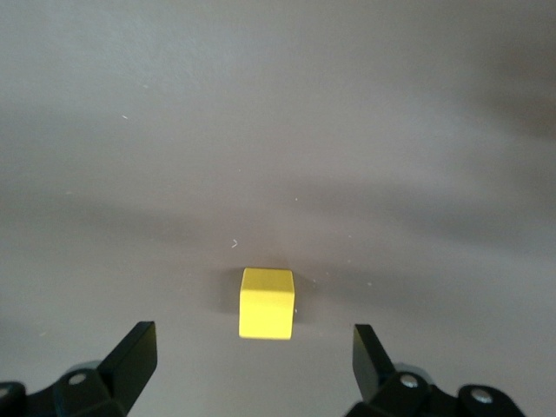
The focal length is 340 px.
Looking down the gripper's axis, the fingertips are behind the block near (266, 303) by 14.1 centimetres.
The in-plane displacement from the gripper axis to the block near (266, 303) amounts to 0.1 centimetres left and 4.3 centimetres down.
